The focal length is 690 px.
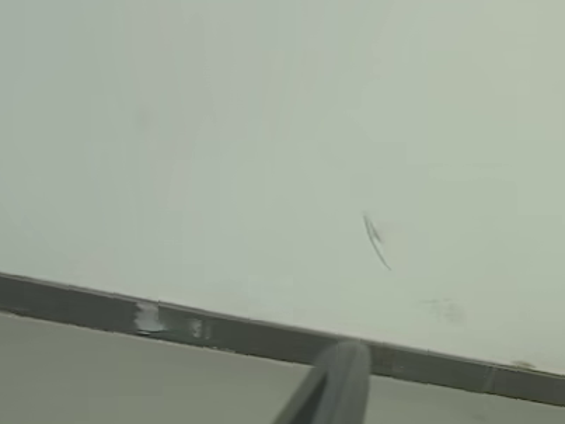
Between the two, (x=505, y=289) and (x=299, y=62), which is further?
(x=505, y=289)

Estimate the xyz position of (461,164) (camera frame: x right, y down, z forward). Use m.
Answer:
(0.148, -0.041, 0.574)

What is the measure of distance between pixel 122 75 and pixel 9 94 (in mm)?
95

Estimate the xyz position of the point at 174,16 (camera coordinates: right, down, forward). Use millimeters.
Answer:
(-73, -142, 561)

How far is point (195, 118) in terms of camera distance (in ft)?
1.987

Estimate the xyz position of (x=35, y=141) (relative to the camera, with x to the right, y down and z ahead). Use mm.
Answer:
(-190, -55, 649)

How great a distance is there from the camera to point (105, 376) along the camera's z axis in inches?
26.93

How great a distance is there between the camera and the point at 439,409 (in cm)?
68.7

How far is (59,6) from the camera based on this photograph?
1.896 feet

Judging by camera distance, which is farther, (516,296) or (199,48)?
(516,296)

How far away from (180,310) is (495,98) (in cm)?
37.5

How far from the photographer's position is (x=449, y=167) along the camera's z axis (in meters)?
0.578

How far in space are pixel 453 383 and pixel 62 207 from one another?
403 millimetres

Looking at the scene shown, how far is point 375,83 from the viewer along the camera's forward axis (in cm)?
55.2

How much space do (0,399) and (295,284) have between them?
0.838 feet

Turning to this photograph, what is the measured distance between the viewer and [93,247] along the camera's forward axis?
0.703 m

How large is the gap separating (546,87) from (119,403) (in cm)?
45.5

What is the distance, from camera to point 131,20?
1.871ft

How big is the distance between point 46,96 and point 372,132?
0.252 m

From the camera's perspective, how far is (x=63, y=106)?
62.5cm
